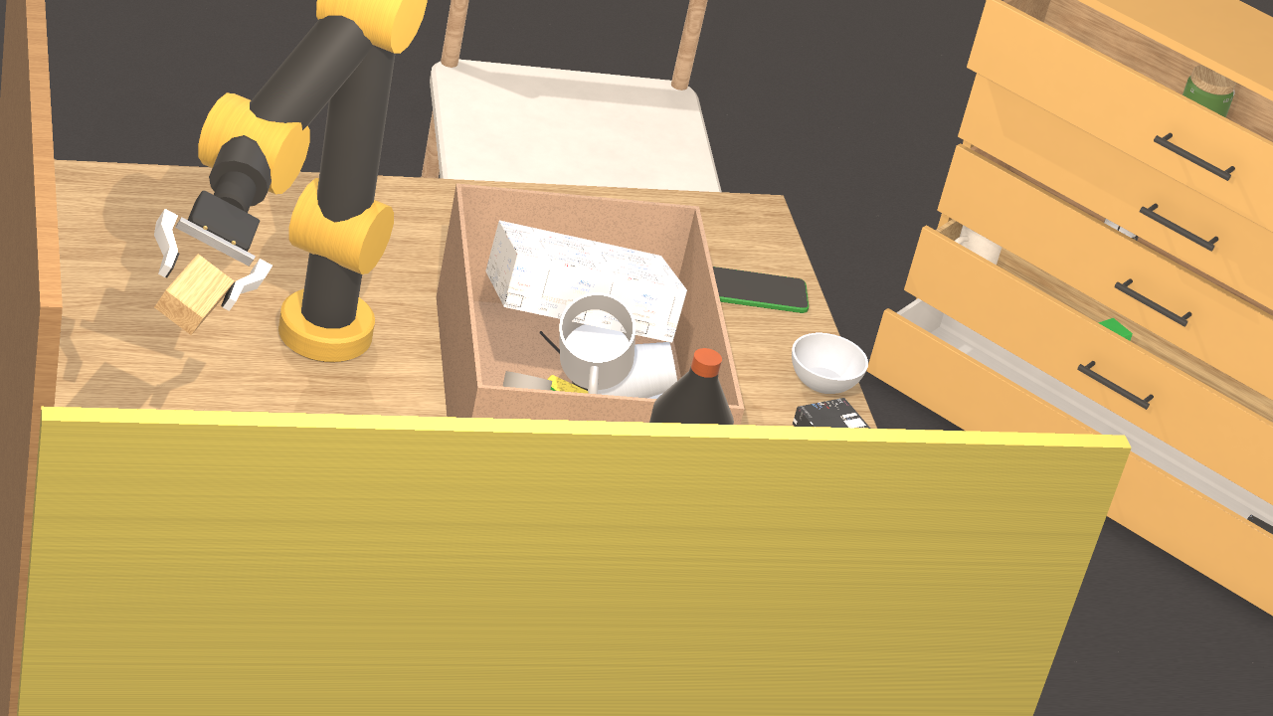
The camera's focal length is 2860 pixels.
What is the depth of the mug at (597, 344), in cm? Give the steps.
Physical size ≈ 12.1 cm
Edges: (597, 292), (597, 393)
Size in pixels = 393 - 292 = 101 px
Distance from the camera = focal length * physical size / size in pixels = 2860 * 12.1 / 101 = 342.6 cm
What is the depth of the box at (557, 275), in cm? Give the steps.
Physical size ≈ 23.7 cm
Edges: (489, 260), (682, 303)
Size in pixels = sqrt((682 - 489)^2 + (303 - 260)^2) = 198 px
Distance from the camera = focal length * physical size / size in pixels = 2860 * 23.7 / 198 = 342.3 cm
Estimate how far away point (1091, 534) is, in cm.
287.7
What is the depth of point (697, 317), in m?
3.42
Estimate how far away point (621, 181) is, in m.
4.41
